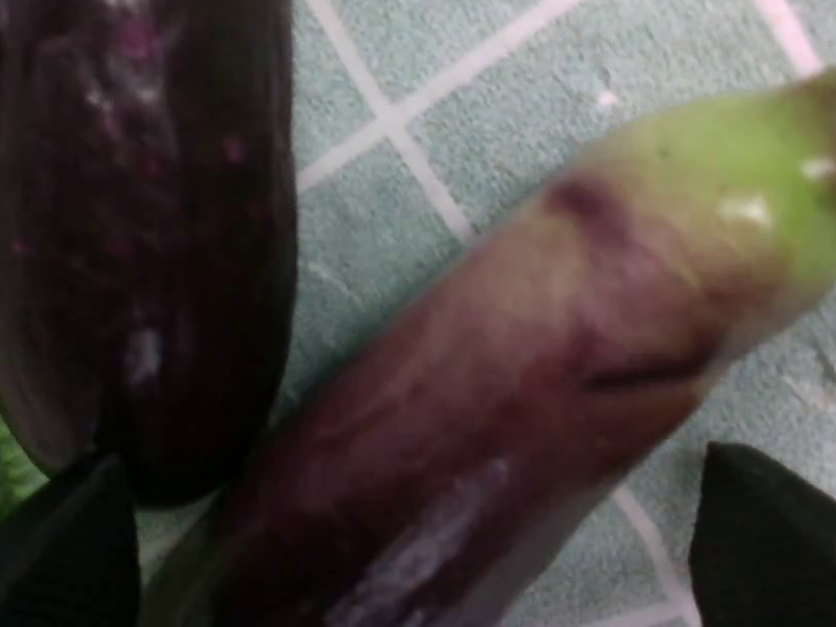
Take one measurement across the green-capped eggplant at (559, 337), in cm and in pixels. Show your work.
Physical size: about 3.0 cm
Edge pixels: (471, 249), (662, 440)
Apparent size = sqrt((662 - 471)^2 + (440 - 249)^2) = 270 px
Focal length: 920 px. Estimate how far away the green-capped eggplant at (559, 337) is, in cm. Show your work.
Distance from the camera = focal length * physical size / apparent size = 920 * 3.0 / 270 = 10.2 cm
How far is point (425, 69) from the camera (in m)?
0.122
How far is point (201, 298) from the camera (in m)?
0.112
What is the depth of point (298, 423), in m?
0.125
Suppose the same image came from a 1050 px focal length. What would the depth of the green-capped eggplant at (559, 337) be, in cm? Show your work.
Distance from the camera = focal length * physical size / apparent size = 1050 * 3.0 / 270 = 11.7 cm
